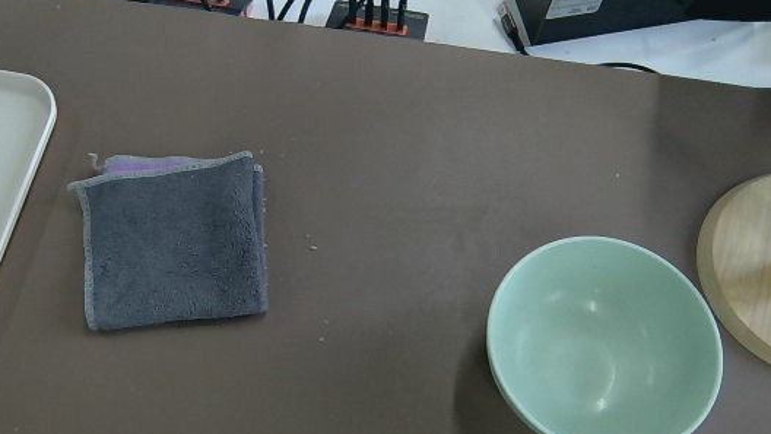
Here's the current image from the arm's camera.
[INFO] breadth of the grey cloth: 12.6 cm
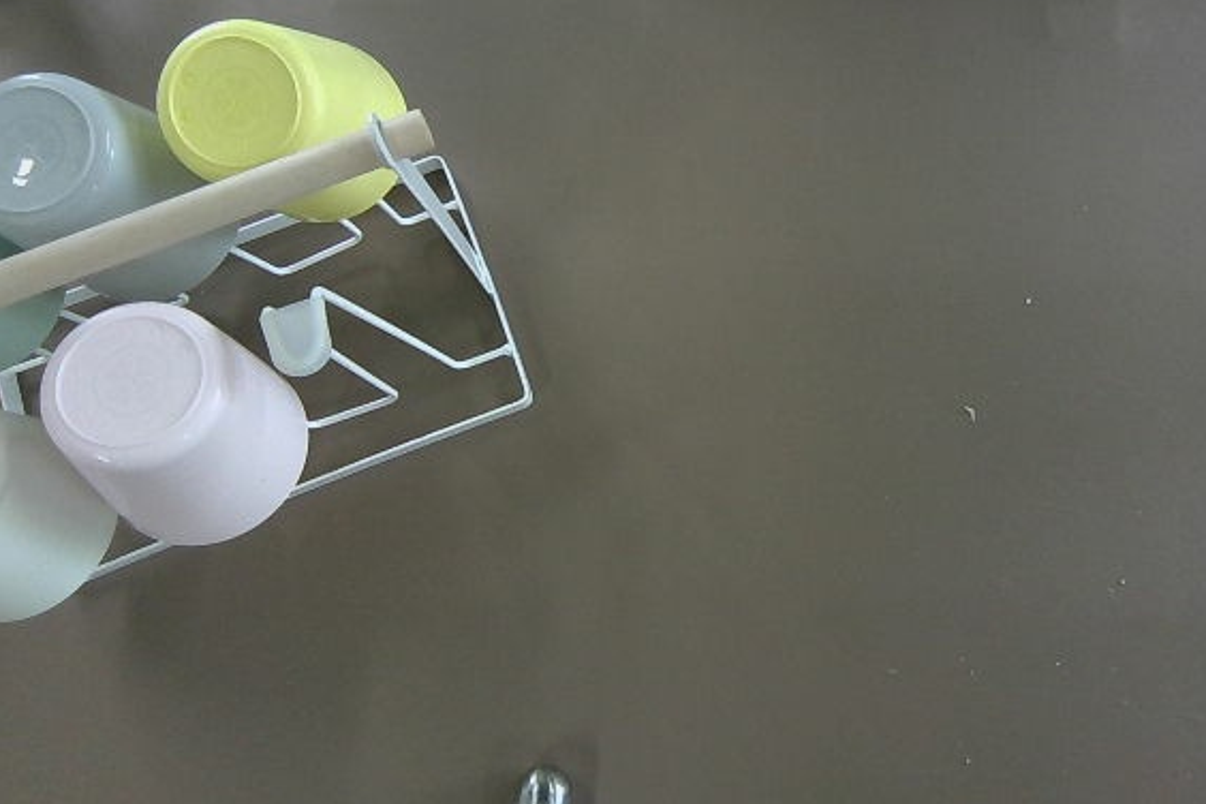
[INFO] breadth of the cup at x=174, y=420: 6.5 cm
